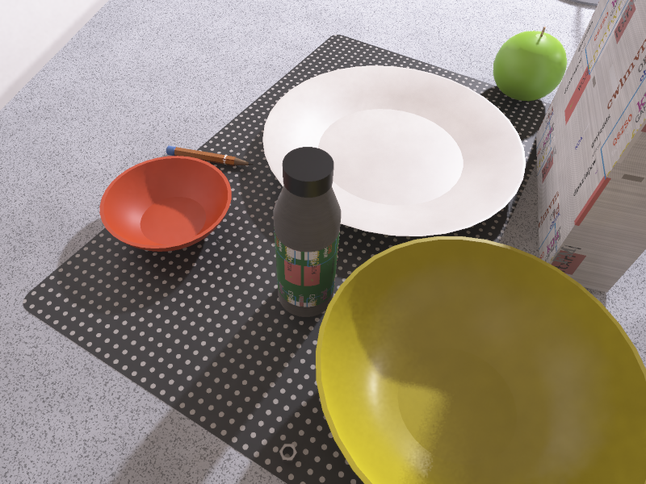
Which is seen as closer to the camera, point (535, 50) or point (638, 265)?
point (638, 265)

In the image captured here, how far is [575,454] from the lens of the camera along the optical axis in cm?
29.6

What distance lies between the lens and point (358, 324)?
0.34 meters

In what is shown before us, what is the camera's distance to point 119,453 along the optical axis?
30.8 centimetres

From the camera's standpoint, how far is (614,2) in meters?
0.38

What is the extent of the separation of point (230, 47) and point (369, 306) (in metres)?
0.43

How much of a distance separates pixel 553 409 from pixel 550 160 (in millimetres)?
235

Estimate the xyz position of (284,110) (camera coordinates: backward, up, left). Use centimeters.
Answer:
(-50.4, 13.6, 4.0)

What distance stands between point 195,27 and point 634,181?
1.823ft

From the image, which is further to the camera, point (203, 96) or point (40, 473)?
point (203, 96)

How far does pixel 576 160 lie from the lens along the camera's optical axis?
15.01 inches

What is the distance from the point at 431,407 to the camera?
1.083 ft

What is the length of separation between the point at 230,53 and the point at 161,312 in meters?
0.37

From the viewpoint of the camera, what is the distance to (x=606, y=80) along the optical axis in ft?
1.17

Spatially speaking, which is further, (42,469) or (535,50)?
(535,50)

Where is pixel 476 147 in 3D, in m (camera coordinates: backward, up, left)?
(-0.498, 0.097, -0.156)

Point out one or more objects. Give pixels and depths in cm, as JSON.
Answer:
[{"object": "bowl", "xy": [479, 371], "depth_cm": 34.8}, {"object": "pencil", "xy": [206, 156], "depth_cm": 47.6}]

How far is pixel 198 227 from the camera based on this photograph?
42.3cm
